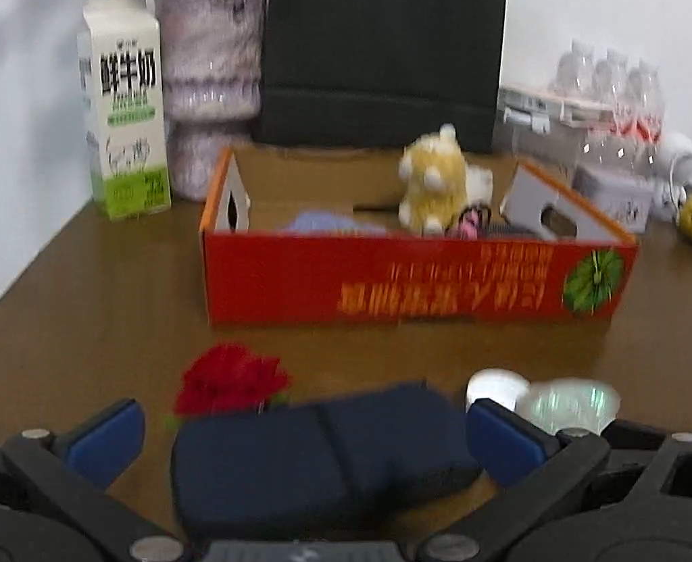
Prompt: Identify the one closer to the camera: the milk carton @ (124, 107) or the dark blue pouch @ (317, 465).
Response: Comparing how far the milk carton @ (124, 107) and the dark blue pouch @ (317, 465) are from the camera, the nearer is the dark blue pouch.

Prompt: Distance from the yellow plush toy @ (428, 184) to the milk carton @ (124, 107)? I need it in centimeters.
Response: As the crow flies, the milk carton @ (124, 107) to the yellow plush toy @ (428, 184) is 30.1cm.

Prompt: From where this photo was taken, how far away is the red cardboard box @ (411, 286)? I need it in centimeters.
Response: The red cardboard box @ (411, 286) lies at roughly 33.5cm from the camera.

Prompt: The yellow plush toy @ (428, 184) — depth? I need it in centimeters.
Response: Looking through the camera, the yellow plush toy @ (428, 184) is about 43.2cm away.

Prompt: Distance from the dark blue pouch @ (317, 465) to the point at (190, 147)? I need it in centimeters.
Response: In the real scene, the point at (190, 147) and the dark blue pouch @ (317, 465) are separated by 41.8cm, point to point.

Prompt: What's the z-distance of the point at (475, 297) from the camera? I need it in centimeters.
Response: The camera is separated from the point at (475, 297) by 34.7cm.

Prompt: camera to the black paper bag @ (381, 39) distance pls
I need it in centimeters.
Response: The distance between the lens and the black paper bag @ (381, 39) is 48.5cm.

